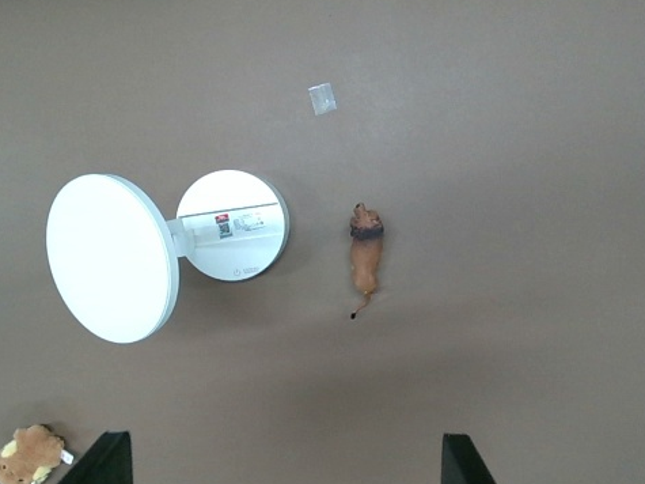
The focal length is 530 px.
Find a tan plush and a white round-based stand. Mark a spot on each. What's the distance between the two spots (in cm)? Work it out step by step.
Tan plush: at (26, 456), depth: about 60.1 cm
White round-based stand: at (234, 225), depth: about 55.6 cm
Difference in the image plane: about 36.2 cm
Depth difference = 60.1 - 55.6 = 4.5 cm
Total distance = sqrt(difference in the image plane^2 + depth difference^2) = sqrt(36.2^2 + 4.5^2) = 36.5 cm
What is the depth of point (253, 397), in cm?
60.3
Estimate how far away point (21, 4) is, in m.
0.574
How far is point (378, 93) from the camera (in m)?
0.556
